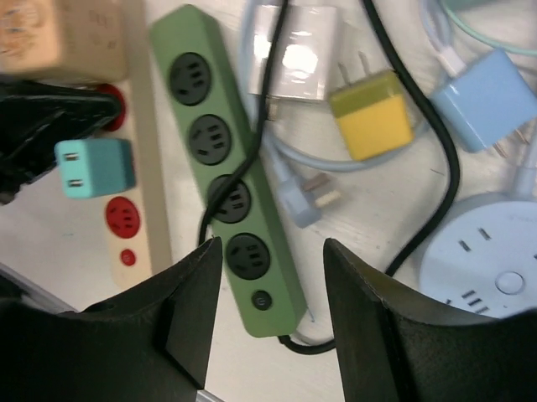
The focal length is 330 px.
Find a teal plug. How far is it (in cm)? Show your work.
Pixel: (96, 167)
Edges: (61, 171), (130, 162)
Size in the image = √((130 − 61)² + (171 − 162)²) = 70 px
Physical size ≈ 4.6 cm
Depth = focal length × physical size ÷ size in the image = 330 × 4.6 ÷ 70 = 21.7 cm
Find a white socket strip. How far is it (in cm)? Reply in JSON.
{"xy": [138, 257], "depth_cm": 27.8}
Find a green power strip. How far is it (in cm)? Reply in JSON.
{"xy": [189, 49], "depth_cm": 22.8}
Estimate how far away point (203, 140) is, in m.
0.238
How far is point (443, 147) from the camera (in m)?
0.201
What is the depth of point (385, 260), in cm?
24.7
